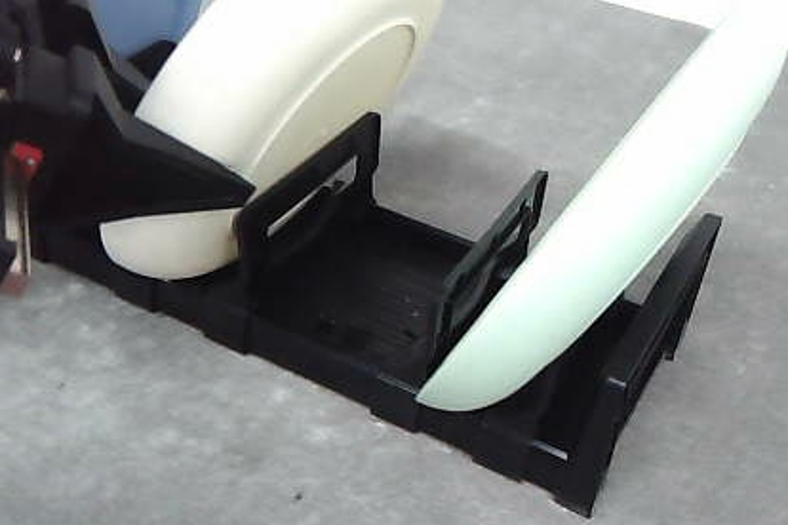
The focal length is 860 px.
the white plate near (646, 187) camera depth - 23.9 cm
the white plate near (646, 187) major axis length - 15.2 cm
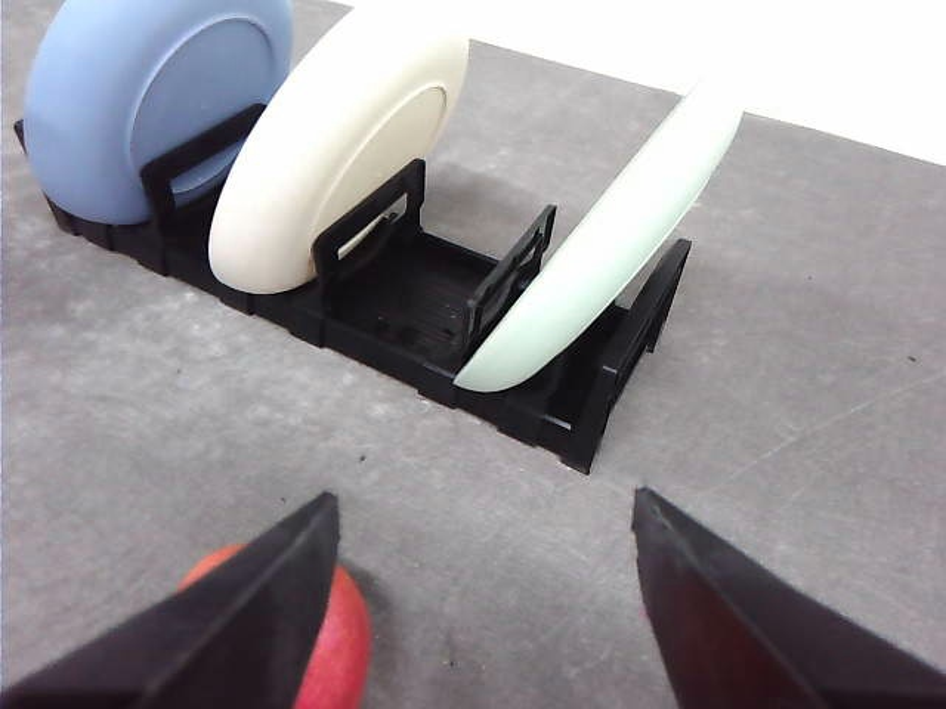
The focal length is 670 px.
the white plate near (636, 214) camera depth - 24.1 cm
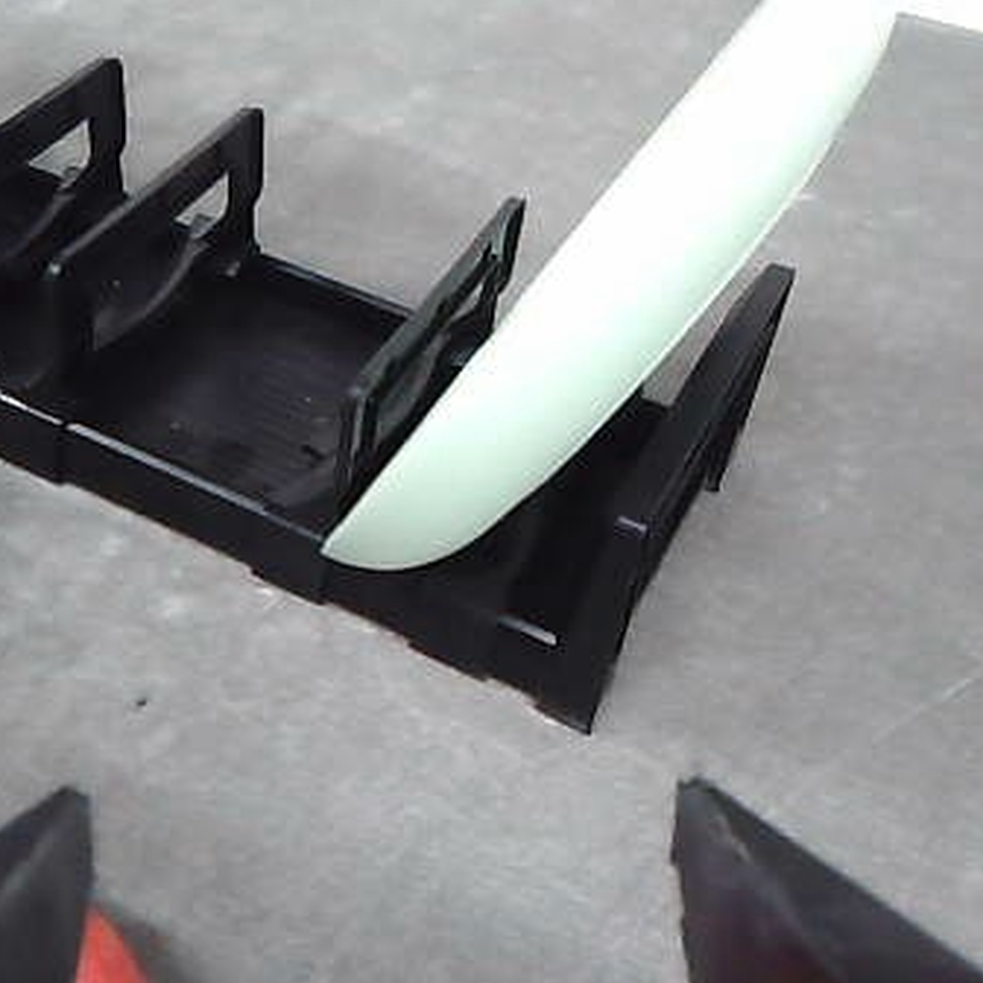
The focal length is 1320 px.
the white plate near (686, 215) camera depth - 23.8 cm
